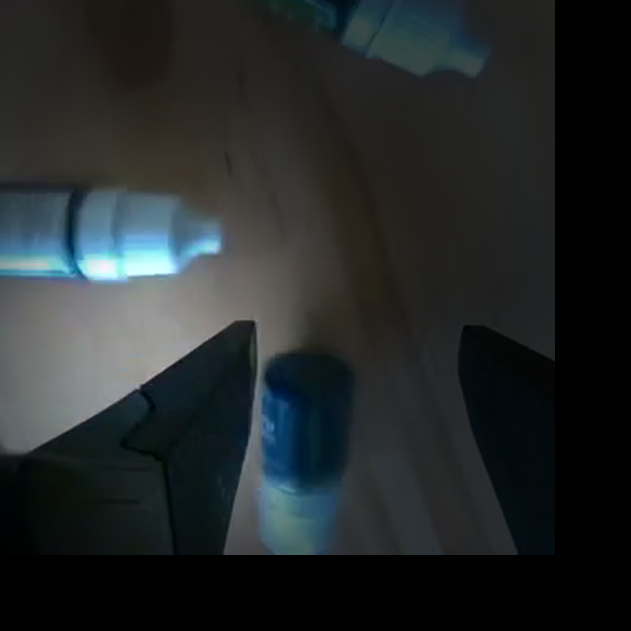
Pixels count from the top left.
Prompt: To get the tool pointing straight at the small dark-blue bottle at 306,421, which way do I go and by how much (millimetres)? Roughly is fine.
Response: left 13 millimetres, down 13 millimetres

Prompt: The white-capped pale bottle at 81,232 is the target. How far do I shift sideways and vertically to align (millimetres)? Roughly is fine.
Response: left 53 millimetres, up 26 millimetres

